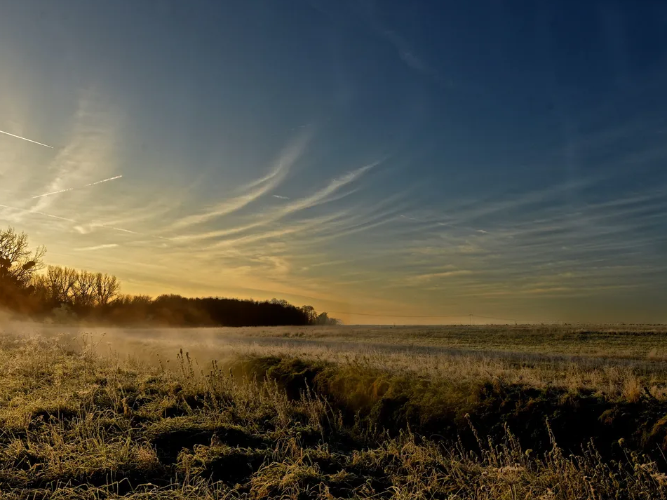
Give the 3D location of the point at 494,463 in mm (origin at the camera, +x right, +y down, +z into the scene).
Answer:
(2459, 3259, 8107)

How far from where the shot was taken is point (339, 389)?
1403 centimetres

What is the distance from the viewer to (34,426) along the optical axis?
856cm

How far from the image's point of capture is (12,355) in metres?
18.4

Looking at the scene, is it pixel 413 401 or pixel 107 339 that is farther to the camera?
pixel 107 339

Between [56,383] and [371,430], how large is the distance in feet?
24.1

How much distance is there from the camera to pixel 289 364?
54.4 ft

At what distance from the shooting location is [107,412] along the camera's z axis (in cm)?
964

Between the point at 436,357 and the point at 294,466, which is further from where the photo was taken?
the point at 436,357

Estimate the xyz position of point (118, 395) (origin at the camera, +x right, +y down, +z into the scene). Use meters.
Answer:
(-4.47, 3.04, 11.00)

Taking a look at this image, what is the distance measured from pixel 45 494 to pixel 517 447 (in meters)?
6.81

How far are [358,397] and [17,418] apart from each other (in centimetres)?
753

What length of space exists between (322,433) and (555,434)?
14.4ft

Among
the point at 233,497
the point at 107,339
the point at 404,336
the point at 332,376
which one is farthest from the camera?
the point at 404,336

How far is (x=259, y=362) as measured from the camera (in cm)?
1743

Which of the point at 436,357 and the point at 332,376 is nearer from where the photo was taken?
the point at 332,376

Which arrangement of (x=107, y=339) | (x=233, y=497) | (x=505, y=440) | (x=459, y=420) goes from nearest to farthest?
(x=233, y=497)
(x=505, y=440)
(x=459, y=420)
(x=107, y=339)

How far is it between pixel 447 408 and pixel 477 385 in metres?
0.90

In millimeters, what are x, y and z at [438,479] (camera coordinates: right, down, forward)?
(1426, 3116, 7198)

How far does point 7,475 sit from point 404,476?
16.3 ft

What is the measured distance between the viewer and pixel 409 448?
8.52 m

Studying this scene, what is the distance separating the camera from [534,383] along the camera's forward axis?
12129mm

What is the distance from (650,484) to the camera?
24.2 feet
